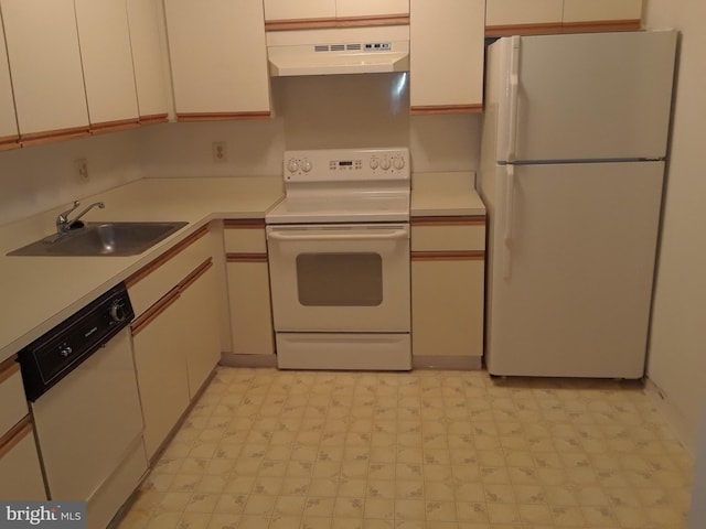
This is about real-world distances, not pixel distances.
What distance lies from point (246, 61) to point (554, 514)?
240 cm

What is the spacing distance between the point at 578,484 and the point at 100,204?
7.07 ft

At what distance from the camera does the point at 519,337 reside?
2838 millimetres

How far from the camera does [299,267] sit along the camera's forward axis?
3.01 metres

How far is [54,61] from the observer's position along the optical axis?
83.6 inches

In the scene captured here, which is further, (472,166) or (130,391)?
(472,166)

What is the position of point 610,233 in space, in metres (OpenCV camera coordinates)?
(1.13, -0.14, 2.65)

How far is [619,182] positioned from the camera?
2.58 m

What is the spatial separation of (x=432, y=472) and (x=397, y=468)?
0.14 metres

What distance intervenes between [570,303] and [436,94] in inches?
46.7

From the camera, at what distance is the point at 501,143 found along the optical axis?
2.59 m

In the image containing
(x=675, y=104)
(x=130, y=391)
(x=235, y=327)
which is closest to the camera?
(x=130, y=391)

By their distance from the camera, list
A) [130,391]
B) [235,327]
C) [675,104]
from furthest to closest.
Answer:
[235,327]
[675,104]
[130,391]

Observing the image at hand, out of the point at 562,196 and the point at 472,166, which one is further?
the point at 472,166

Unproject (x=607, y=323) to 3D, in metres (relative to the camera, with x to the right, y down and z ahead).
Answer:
(1.17, 0.27, 2.77)

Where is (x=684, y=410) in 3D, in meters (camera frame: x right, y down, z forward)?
(1.33, 0.59, 2.42)

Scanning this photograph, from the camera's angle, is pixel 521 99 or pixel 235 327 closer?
pixel 521 99

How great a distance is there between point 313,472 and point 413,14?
2101 millimetres

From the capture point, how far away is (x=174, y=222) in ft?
8.89

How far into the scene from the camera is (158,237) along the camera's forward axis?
250cm

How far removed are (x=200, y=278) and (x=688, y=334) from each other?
6.81ft

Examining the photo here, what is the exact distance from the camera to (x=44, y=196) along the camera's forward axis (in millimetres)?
2590

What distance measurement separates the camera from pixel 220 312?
3.09 metres
